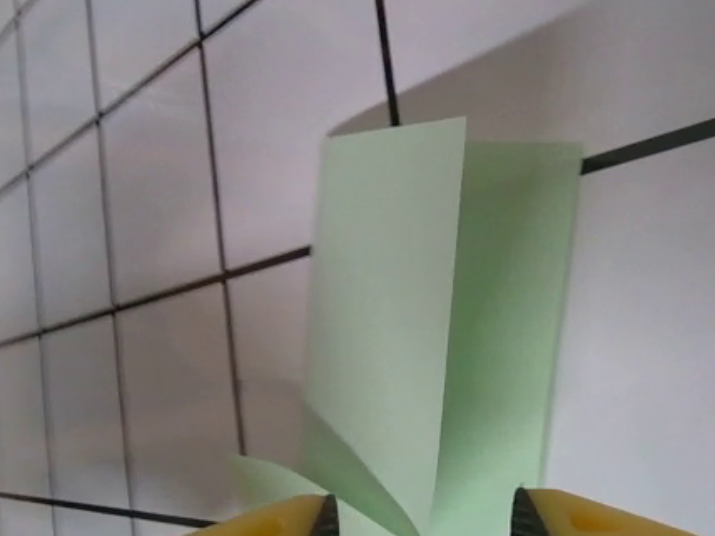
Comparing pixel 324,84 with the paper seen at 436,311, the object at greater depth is pixel 324,84.
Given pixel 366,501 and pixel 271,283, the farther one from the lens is pixel 271,283.
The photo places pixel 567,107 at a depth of 161 millimeters.
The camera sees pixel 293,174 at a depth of 238 millimeters.
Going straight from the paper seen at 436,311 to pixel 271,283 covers 78 millimeters.
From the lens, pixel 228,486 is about 268 millimeters away.
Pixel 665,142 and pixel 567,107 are 27 millimeters apart.
